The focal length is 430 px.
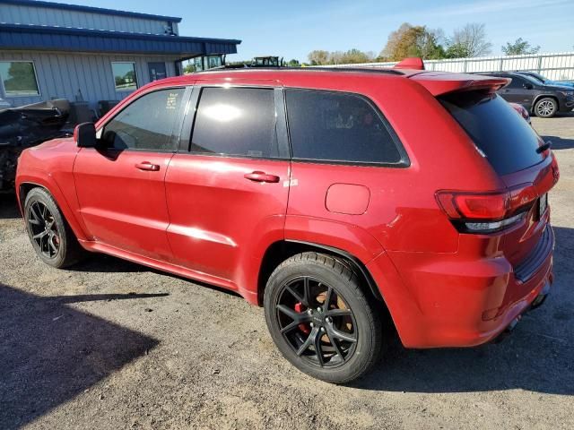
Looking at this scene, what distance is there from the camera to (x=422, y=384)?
265cm

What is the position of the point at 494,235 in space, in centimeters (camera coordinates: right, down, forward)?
(101, 10, 210)

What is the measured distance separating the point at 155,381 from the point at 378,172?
1.88 m

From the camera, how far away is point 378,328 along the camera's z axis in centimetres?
243

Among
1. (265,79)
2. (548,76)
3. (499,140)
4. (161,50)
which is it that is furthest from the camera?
(548,76)

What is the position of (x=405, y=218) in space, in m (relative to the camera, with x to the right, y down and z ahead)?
(0.60, 0.02, 2.18)

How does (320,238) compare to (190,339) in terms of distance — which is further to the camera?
(190,339)

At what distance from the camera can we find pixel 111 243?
3.84 metres

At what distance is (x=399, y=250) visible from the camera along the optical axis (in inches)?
87.4

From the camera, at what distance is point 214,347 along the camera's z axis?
3.05 meters

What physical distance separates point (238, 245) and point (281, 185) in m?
0.57

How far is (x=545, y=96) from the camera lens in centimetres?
1512

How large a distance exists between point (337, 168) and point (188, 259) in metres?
1.46

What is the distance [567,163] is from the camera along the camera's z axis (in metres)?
8.41

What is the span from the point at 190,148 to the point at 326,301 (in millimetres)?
1471

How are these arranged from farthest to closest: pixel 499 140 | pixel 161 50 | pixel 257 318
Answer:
pixel 161 50, pixel 257 318, pixel 499 140

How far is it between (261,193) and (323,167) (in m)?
0.43

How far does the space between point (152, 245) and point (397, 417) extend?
86.4 inches

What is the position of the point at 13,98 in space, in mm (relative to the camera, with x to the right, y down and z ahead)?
(-8024, -3439, 12656)

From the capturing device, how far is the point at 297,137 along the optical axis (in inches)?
104

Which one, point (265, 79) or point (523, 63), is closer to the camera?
point (265, 79)

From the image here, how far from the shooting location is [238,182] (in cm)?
278

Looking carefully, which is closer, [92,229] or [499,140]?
[499,140]
